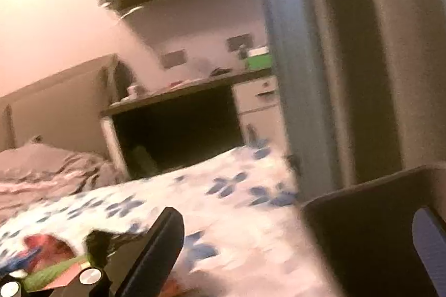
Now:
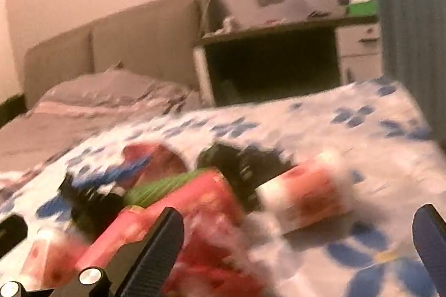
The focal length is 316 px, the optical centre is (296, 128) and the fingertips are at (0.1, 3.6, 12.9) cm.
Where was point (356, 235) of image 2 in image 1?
out of view
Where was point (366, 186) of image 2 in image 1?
[218, 260]
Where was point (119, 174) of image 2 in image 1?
[17, 263]
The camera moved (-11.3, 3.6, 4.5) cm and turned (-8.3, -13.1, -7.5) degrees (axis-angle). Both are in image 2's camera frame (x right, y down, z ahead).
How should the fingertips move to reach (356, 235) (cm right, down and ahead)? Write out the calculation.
Same point in image 1: out of view, so can't triangulate
Depth ≈ 29.1 cm
Right of the camera ≈ 5.8 cm
Down from the camera ≈ 10.4 cm
Offset = (right, down, depth) - fingertips = (5.8, 10.4, 29.1) - (0.1, 3.6, 12.9) = (5.7, 6.8, 16.2) cm
If I closed now, would that point be between the fingertips? no
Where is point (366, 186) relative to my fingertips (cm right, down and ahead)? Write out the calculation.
Same point in image 1: (218, 260)
Lens distortion: too large to triangulate
Depth ≈ 37.2 cm
Right of the camera ≈ 8.4 cm
Down from the camera ≈ 7.0 cm
Offset = (right, down, depth) - fingertips = (8.4, 7.0, 37.2) - (0.1, 3.6, 12.9) = (8.3, 3.4, 24.3) cm
If I closed now, would that point be between the fingertips? no
